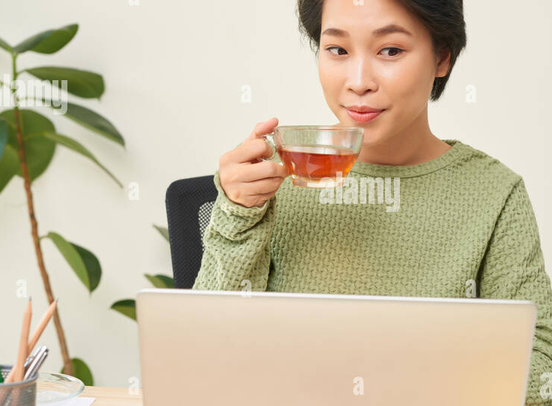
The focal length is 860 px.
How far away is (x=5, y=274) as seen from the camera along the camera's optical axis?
313cm

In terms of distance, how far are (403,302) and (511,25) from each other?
211cm

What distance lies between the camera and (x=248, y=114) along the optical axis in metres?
2.94

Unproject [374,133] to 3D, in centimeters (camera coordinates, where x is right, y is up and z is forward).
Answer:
(17, 12, 151)

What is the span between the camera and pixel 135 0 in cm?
298

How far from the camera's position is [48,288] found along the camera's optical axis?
2907mm

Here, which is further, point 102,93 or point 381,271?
point 102,93

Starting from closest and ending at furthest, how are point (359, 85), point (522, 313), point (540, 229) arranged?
point (522, 313), point (359, 85), point (540, 229)

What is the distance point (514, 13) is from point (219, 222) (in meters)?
1.71

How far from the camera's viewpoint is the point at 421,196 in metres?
1.62

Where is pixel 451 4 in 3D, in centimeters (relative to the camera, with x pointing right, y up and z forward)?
(32, 36, 154)

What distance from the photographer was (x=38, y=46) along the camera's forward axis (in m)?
2.75

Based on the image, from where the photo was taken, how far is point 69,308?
3.12 m

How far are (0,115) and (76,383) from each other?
1769 millimetres

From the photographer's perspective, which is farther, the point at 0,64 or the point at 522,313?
the point at 0,64

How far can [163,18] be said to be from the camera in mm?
2965

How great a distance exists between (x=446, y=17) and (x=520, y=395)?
0.86 meters

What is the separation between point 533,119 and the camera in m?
2.75

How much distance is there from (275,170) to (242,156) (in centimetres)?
5

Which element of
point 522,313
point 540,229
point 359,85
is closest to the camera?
point 522,313

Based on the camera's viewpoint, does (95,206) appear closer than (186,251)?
No

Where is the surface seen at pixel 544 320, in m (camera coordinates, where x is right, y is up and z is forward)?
(0.44, -0.19, 1.38)

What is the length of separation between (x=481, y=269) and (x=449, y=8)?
1.58 feet
